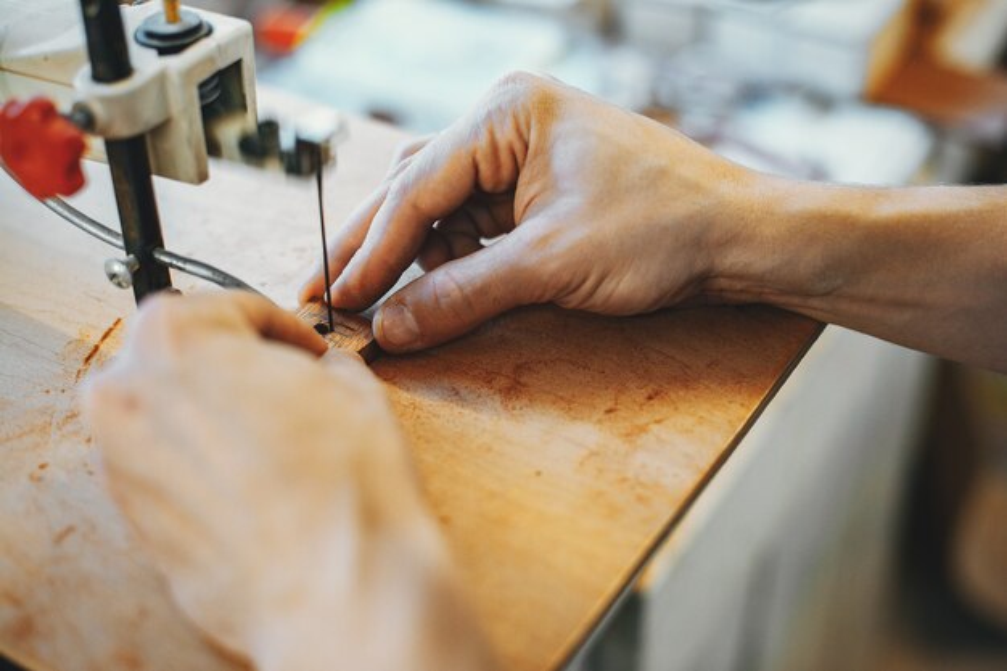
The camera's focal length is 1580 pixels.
Query: How far off is the wooden block at (343,330) from whoever took this picture? In inches, please. Number only.
Result: 21.2
